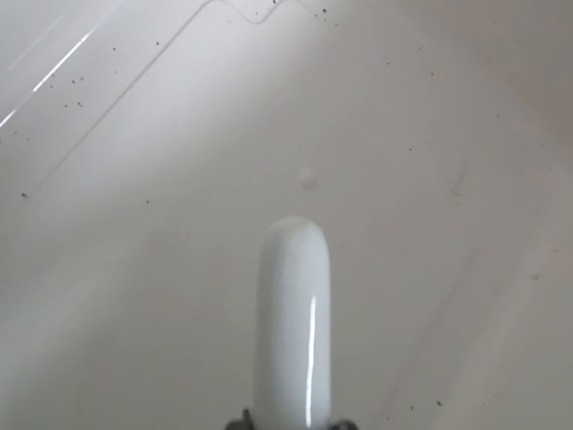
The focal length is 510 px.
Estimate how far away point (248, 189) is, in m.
0.18
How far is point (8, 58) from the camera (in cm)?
16.4
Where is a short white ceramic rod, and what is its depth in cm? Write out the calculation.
Pixel: (290, 364)
Endpoints: (254, 424), (328, 424)
Apparent size = 328 - 254 = 74 px
Physical size ~ 1.2 cm
Depth = focal length * physical size / apparent size = 510 * 1.2 / 74 = 8.3 cm
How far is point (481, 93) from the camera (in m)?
0.21
